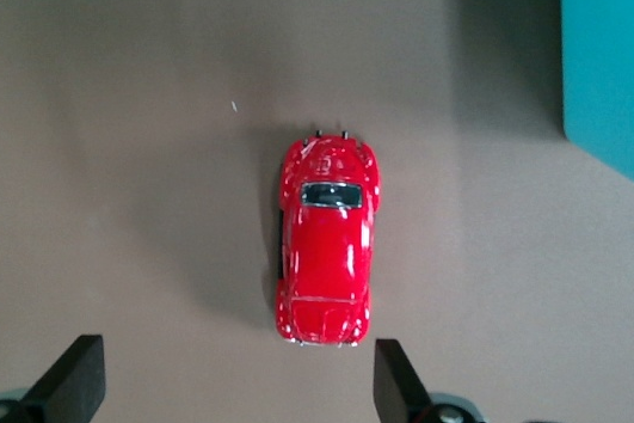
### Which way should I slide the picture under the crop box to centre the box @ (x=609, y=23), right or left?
Left

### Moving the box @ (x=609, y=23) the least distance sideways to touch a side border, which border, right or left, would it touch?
Right

